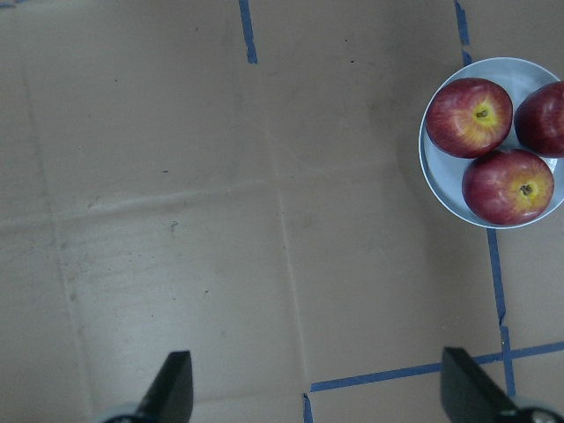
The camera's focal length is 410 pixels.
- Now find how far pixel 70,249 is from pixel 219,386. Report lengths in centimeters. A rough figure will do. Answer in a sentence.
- The distance from pixel 219,386 to pixel 70,249 is 23 centimeters.
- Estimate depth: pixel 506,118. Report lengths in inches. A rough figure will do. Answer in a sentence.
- The depth of pixel 506,118 is 15 inches.
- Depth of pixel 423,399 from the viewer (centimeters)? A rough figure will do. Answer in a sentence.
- Measured from the camera, pixel 423,399 is 47 centimeters away.
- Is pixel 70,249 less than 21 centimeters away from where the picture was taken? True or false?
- False.
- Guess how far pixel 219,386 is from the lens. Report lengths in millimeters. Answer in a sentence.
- Seen from the camera, pixel 219,386 lies at a depth of 468 millimeters.
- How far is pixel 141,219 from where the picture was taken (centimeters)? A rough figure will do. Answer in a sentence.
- The z-distance from the camera to pixel 141,219 is 46 centimeters.
